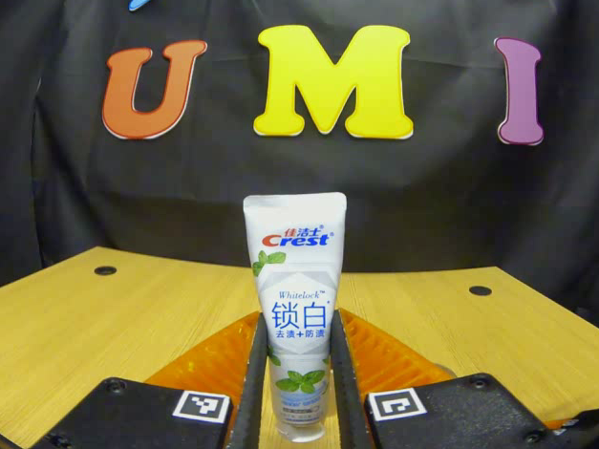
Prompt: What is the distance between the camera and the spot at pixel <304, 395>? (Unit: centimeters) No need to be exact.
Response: 14 centimeters

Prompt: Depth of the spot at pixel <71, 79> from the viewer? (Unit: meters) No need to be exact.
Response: 0.56 meters

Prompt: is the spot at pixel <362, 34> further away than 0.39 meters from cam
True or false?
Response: true

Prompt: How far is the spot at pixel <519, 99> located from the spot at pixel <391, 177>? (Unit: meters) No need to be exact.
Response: 0.41 meters

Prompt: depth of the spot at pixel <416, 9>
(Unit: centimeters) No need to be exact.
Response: 51 centimeters

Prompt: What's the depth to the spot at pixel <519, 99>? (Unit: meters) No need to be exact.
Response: 0.54 meters

